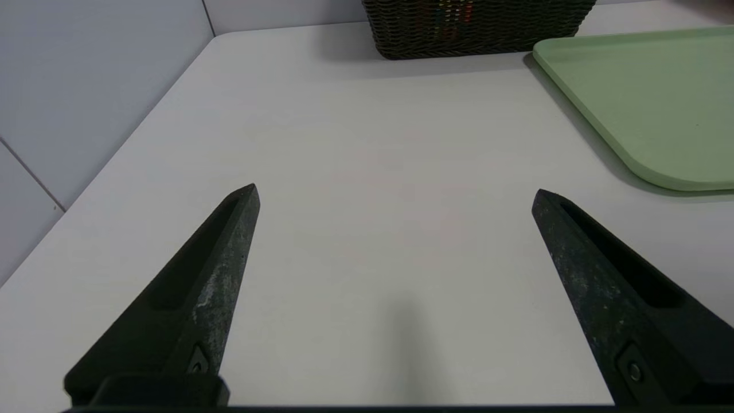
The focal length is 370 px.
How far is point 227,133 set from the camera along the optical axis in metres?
0.350

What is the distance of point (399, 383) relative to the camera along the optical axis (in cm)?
17.1

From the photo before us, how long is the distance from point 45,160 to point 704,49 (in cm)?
64.0

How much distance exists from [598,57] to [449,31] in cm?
16.9

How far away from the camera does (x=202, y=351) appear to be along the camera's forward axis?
77 millimetres

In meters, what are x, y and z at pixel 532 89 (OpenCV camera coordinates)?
(0.167, -0.120, 0.370)

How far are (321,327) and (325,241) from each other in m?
0.061

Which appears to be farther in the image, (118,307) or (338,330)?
(118,307)

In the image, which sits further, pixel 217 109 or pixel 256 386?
pixel 217 109

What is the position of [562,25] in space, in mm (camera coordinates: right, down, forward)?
(222, -208, 415)

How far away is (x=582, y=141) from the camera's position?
0.300 meters

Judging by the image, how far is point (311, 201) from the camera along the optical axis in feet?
0.885

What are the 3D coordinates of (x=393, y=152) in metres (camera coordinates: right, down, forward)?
(0.023, -0.046, 0.307)

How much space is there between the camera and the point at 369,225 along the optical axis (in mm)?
248

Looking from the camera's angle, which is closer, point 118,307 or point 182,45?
point 118,307

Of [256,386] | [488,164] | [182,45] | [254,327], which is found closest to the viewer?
[256,386]

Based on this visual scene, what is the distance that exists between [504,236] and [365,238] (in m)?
0.087

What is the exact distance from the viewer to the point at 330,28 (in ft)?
1.830

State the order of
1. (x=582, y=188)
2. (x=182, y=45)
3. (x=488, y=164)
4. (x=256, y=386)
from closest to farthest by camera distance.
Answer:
(x=256, y=386), (x=582, y=188), (x=488, y=164), (x=182, y=45)

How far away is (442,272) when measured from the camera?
0.216 metres

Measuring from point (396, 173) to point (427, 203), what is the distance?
41 mm

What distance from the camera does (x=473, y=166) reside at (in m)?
0.286

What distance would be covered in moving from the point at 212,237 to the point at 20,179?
0.829 ft
